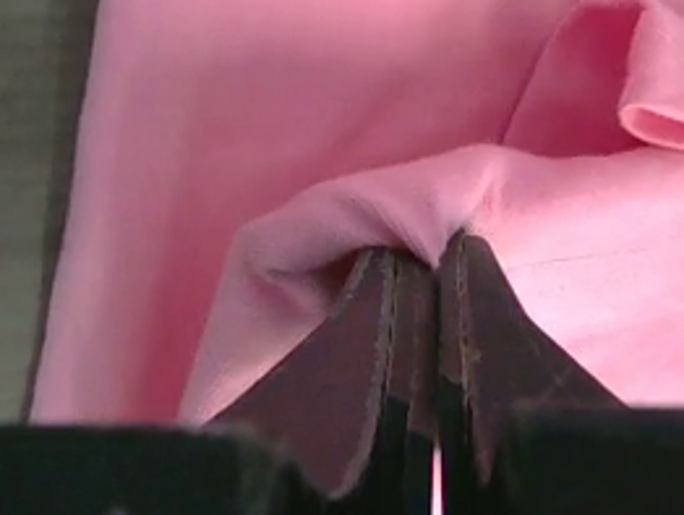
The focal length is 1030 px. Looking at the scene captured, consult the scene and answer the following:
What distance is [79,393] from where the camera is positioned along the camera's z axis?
18.0 cm

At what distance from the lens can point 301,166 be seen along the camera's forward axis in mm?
183

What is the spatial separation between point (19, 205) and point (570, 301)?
93 millimetres

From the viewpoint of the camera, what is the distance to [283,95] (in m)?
0.175

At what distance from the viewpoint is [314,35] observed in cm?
17.3

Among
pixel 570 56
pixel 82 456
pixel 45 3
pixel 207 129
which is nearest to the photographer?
pixel 82 456

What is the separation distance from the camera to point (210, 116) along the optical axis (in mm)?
169

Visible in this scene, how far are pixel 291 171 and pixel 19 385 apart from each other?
5.7 cm

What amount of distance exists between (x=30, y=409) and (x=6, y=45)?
2.53 inches

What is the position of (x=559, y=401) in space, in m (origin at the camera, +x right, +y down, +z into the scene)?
(0.018, 0.011, 0.083)

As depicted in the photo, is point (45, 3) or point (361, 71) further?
point (361, 71)

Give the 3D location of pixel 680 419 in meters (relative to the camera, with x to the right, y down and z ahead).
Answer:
(0.011, 0.005, 0.035)

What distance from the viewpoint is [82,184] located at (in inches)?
6.47

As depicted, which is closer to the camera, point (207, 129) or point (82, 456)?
point (82, 456)

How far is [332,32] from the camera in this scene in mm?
174

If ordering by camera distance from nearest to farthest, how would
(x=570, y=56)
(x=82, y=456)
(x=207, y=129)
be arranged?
1. (x=82, y=456)
2. (x=207, y=129)
3. (x=570, y=56)

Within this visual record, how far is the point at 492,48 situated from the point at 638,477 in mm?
171

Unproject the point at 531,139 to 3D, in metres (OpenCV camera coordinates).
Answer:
(0.038, -0.024, 0.204)

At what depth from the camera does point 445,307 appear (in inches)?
4.27

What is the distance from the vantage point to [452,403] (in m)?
0.086

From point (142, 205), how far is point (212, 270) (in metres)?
0.020

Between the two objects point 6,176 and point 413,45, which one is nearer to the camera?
point 6,176

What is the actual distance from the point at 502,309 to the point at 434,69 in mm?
95
